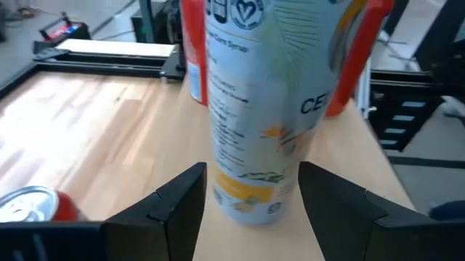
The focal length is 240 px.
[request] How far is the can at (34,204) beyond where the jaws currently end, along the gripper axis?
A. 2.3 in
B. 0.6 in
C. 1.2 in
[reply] A
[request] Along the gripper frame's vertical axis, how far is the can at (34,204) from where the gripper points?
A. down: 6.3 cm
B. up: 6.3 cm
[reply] A
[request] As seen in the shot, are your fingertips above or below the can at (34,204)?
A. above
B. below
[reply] A
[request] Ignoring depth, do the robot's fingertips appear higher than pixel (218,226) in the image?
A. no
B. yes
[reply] B
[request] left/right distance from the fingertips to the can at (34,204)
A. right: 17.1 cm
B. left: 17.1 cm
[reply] B
